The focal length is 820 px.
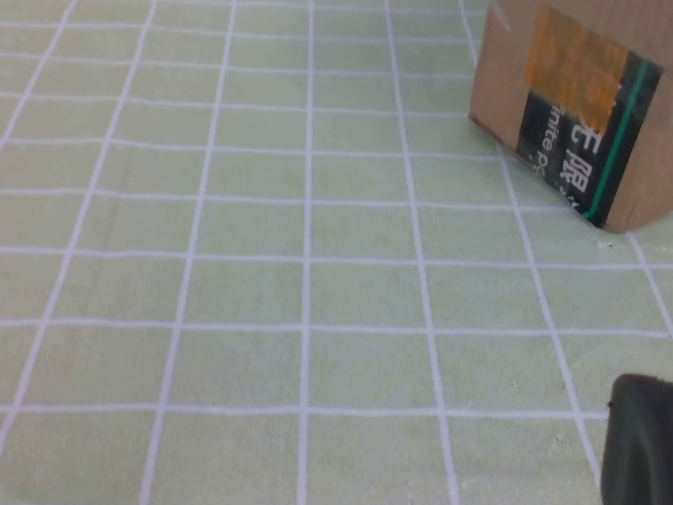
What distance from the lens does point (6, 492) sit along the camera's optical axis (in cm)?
28.9

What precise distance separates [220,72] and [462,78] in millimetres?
149

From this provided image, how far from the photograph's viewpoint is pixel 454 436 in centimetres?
30.0

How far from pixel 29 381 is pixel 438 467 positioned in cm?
16.2

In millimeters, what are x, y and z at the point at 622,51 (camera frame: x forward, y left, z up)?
(353, -123, 87)

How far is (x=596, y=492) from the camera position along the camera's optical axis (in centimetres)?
28.1

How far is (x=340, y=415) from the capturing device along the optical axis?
0.309 metres

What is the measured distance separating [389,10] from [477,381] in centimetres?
33.9

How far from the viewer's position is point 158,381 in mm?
324

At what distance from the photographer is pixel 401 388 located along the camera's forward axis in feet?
1.045

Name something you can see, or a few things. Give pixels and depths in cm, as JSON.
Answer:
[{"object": "cardboard box", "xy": [636, 60], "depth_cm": 34.8}]

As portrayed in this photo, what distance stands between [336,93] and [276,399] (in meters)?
0.234

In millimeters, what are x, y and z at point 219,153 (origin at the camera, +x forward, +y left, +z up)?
(446, 63, 54)

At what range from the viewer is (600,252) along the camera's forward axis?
0.381 metres

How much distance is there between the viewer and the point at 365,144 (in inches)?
17.75

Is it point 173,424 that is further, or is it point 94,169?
point 94,169

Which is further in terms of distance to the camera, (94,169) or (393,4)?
(393,4)
